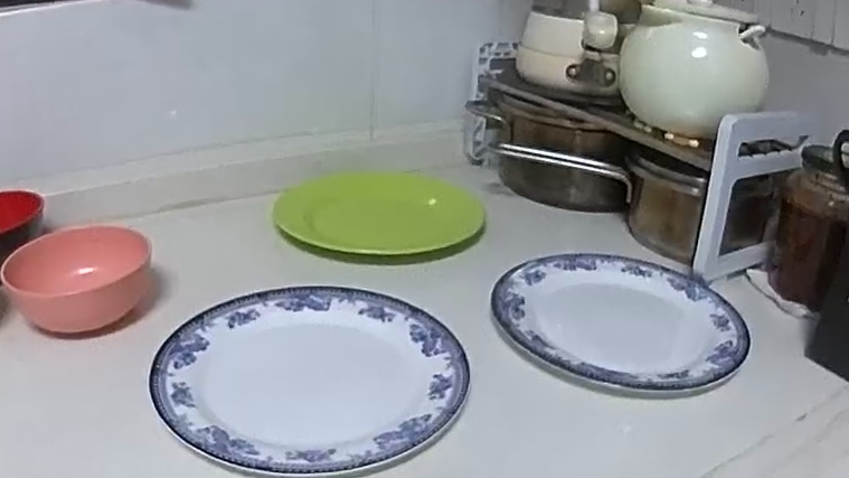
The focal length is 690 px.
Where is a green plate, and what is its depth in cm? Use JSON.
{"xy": [379, 214], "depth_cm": 65.9}
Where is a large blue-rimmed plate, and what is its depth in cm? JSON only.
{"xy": [310, 381], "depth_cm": 42.3}
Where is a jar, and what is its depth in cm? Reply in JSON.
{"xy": [813, 226], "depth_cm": 47.8}
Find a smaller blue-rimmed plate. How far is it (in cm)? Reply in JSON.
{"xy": [619, 322], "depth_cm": 49.2}
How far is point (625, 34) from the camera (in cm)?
57.6
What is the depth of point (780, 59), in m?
0.569
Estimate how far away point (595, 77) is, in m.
0.628
